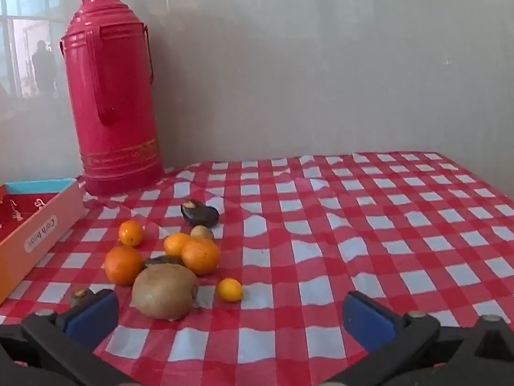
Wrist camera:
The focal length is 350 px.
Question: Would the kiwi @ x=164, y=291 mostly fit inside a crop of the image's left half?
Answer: yes

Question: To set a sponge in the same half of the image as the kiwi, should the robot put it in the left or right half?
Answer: left

